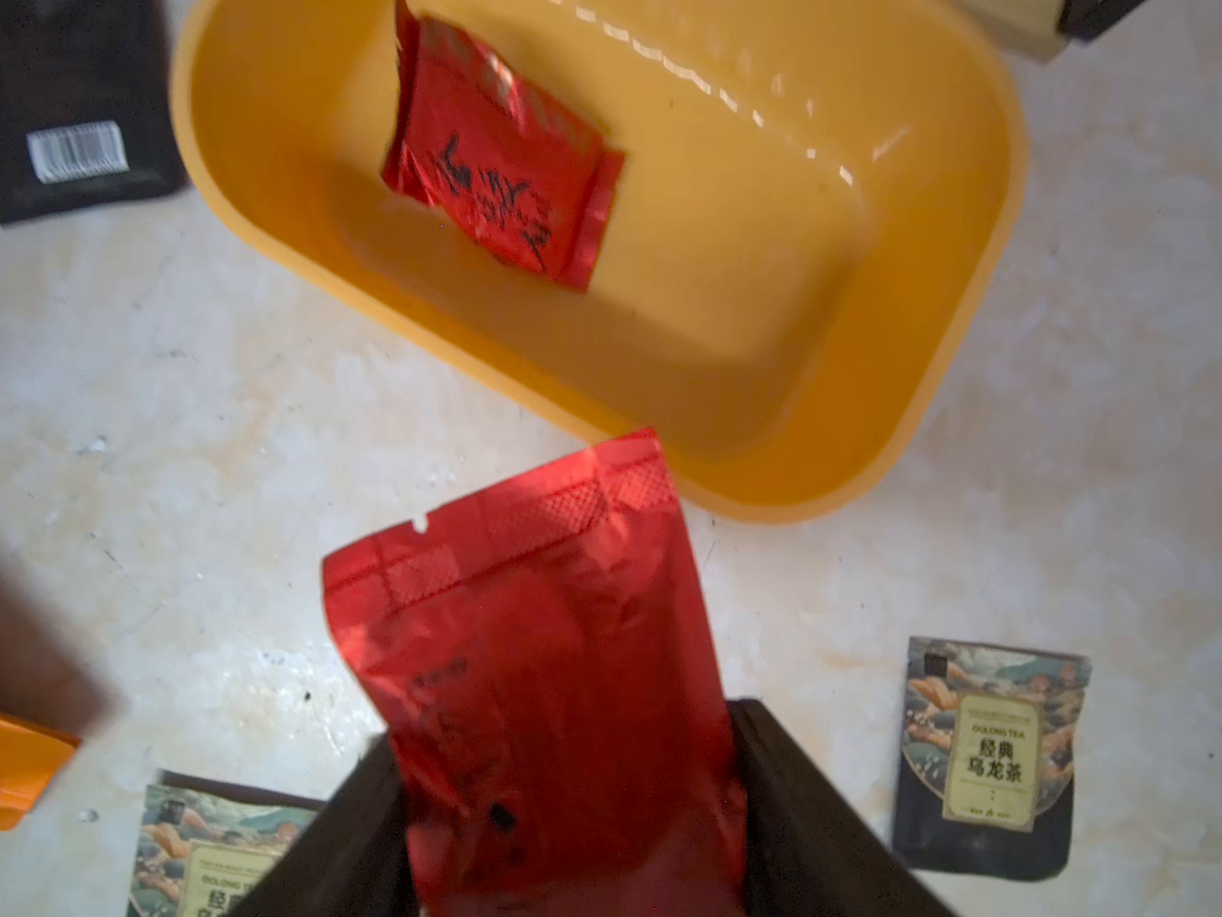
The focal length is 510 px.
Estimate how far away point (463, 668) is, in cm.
6.8
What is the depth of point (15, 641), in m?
0.211
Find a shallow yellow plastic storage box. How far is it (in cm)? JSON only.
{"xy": [818, 128], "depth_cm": 21.0}
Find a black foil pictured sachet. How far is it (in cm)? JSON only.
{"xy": [64, 62], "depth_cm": 21.0}
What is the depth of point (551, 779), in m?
0.070
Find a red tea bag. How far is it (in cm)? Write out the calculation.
Position in the image: (492, 150)
Opposite edges: (448, 213), (531, 83)
Size in the image = √((531 − 448)² + (213 − 83)²) = 154 px
True size ≈ 5.2 cm
Depth = focal length × true size / size in the image = 510 × 5.2 / 154 = 17.2 cm
